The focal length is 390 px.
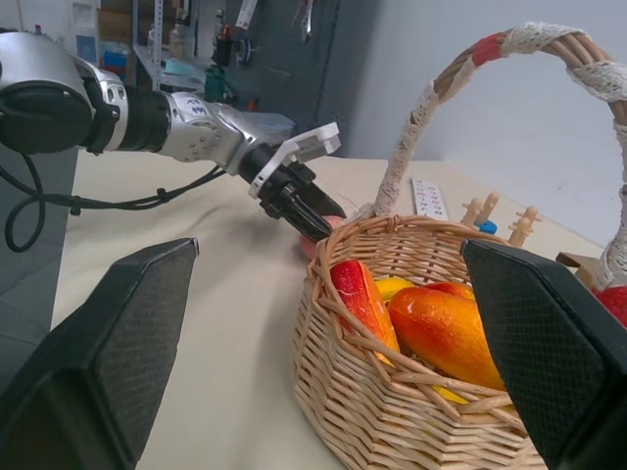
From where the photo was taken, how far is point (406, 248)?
1.140 ft

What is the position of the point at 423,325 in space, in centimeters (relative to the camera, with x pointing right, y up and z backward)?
(7.3, -5.9, -24.8)

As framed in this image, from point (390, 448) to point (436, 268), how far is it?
0.184 m

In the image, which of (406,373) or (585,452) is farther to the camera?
(406,373)

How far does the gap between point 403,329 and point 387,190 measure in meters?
0.117

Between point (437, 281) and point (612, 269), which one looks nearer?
point (612, 269)

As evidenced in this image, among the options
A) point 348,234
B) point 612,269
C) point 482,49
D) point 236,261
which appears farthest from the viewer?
point 236,261

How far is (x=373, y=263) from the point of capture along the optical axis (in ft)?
1.130

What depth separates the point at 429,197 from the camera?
692mm

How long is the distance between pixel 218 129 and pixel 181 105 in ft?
0.134

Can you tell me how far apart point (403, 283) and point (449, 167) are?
63.0 cm

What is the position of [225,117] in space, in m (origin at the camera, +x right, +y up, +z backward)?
(-0.085, 0.119, -0.391)

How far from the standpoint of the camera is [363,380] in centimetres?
20.5

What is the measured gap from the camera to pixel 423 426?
0.626ft

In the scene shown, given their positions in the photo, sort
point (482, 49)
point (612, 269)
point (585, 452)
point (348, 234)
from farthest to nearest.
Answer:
1. point (348, 234)
2. point (482, 49)
3. point (612, 269)
4. point (585, 452)

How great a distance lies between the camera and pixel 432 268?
0.353m

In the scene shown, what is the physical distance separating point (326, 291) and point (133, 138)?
0.221 m

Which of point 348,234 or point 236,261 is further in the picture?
point 236,261

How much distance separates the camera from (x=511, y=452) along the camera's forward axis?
0.605 ft

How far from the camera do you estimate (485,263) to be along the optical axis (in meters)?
0.091

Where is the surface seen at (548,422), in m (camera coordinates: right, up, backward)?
(0.041, -0.033, -0.067)

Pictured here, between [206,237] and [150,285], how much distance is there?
1.212ft

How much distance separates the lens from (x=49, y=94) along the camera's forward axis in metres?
0.262
